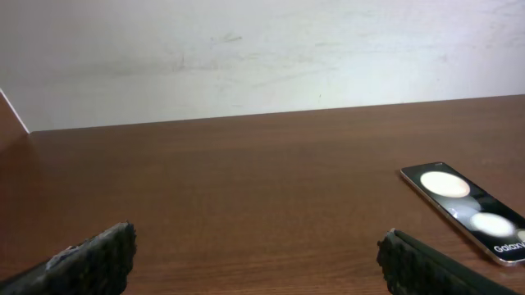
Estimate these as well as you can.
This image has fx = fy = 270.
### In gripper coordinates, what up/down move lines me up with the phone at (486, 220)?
5.1 in down

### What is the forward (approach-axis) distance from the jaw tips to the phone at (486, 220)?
Roughly 6.3 in

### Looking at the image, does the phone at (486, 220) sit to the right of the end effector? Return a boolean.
True

